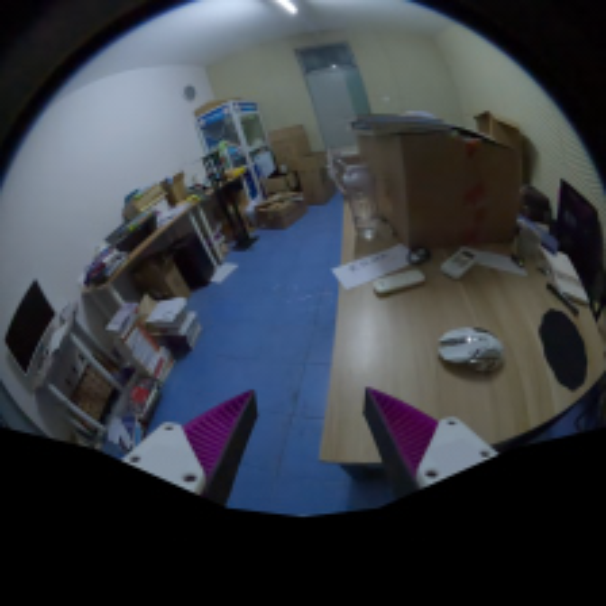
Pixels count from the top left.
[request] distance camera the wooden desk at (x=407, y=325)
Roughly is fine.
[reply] The camera is 41 centimetres from the wooden desk at (x=407, y=325).
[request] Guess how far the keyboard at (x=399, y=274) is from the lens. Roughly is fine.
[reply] Roughly 50 centimetres.
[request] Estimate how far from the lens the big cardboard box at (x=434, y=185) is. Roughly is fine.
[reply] Somewhere near 44 centimetres.
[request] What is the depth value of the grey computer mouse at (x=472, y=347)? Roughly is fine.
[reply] Maybe 30 centimetres.
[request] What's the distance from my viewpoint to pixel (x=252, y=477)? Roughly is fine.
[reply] About 83 centimetres.
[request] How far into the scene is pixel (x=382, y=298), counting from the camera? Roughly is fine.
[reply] Somewhere near 47 centimetres.
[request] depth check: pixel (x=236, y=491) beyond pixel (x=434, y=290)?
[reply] Yes
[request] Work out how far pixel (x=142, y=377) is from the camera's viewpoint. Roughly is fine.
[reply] The camera is 131 centimetres from pixel (x=142, y=377).
